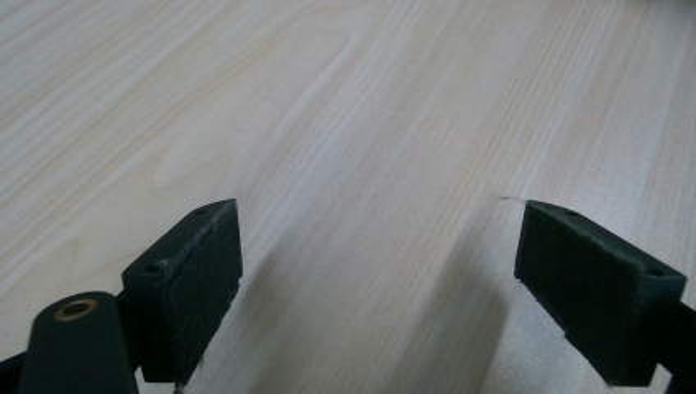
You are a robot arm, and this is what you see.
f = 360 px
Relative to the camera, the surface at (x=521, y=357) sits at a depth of 102 mm.
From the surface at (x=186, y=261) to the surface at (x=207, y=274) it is 10 mm.
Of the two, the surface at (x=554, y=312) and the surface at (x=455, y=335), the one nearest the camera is the surface at (x=554, y=312).
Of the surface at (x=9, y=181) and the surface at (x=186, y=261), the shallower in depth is the surface at (x=186, y=261).
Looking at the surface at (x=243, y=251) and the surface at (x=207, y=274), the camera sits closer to the surface at (x=207, y=274).
